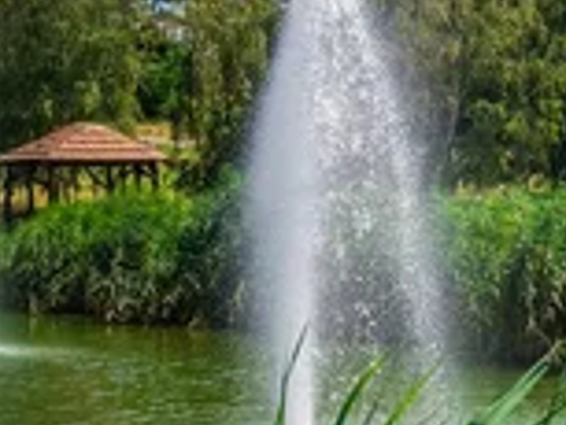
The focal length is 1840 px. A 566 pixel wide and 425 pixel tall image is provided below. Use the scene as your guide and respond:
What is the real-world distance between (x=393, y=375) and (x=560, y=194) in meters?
4.56

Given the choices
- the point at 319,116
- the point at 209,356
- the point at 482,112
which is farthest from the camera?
the point at 482,112

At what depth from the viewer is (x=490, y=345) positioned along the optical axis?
70.7ft

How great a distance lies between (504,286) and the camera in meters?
21.3

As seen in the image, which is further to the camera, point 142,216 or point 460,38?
point 460,38

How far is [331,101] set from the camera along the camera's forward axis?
18.5m

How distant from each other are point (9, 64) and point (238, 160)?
987 centimetres

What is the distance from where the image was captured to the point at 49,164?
40355mm

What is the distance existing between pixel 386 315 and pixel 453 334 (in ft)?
7.42

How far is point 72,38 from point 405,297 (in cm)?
2548

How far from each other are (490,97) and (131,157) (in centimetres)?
765

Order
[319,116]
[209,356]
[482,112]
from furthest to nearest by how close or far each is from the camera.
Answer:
[482,112] > [209,356] > [319,116]

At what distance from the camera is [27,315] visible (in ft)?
92.8

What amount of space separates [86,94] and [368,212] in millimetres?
25088

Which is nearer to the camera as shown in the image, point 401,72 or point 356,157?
point 356,157

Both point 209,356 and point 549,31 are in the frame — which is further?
point 549,31

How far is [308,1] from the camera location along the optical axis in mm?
17322

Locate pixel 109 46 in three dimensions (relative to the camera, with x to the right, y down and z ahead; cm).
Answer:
(-449, -431, 4749)

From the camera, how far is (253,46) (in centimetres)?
4075

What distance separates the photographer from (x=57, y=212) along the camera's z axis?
97.9 ft

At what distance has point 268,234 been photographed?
23258mm

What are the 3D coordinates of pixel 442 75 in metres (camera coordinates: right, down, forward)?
(3.28, -2.86, 38.99)

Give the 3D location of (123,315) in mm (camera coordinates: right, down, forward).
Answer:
(-2341, 1531, 27151)
